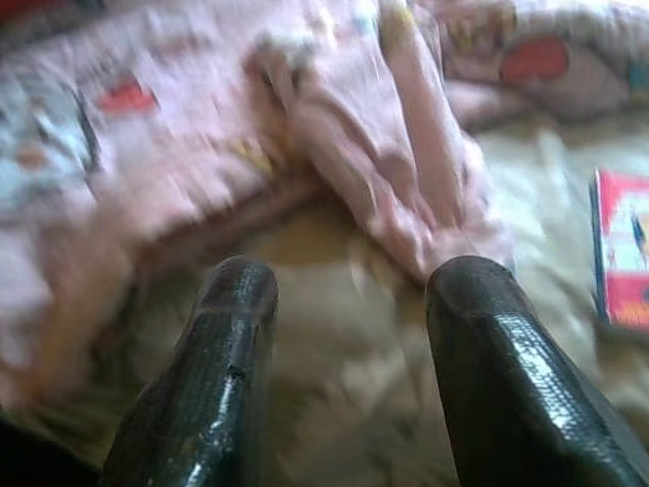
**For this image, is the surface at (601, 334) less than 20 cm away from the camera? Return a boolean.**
false

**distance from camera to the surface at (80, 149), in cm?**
It's 41.6 cm away.

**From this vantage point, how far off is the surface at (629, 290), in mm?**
Close to 330 mm.

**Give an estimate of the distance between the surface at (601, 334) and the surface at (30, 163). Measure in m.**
approx 0.429 m

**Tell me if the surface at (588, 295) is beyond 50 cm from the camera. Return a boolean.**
false

